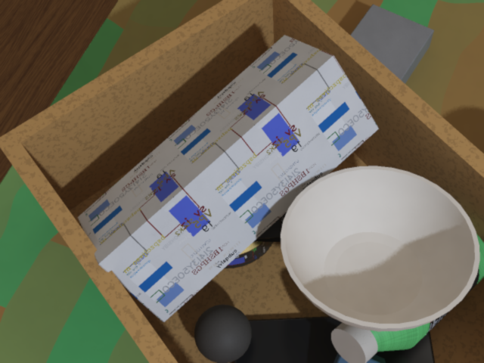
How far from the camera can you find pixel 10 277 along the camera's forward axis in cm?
56.8

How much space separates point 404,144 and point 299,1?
0.458 ft

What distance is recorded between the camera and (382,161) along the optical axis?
565 mm

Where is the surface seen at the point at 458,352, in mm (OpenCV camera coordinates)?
(165, 130, 514)

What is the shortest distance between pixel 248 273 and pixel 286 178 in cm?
12.1

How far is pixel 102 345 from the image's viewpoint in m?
0.536

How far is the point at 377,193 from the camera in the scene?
47.9cm

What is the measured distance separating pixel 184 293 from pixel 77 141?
0.154 m

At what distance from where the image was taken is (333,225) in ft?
1.572

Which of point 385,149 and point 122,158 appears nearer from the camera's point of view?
point 385,149

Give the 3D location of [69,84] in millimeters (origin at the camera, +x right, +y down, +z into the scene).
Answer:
(-169, -95, 660)

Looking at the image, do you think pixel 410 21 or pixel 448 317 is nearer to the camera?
pixel 448 317

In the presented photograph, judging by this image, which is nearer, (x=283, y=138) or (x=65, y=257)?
(x=283, y=138)

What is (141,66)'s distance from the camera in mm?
514

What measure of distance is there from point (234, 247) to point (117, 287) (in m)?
0.087

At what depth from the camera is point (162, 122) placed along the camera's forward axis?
1.920 feet

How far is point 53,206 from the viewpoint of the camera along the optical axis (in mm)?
462

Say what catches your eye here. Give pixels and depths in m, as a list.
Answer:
- ball (222, 333): 0.482 m
- bowl (380, 248): 0.474 m
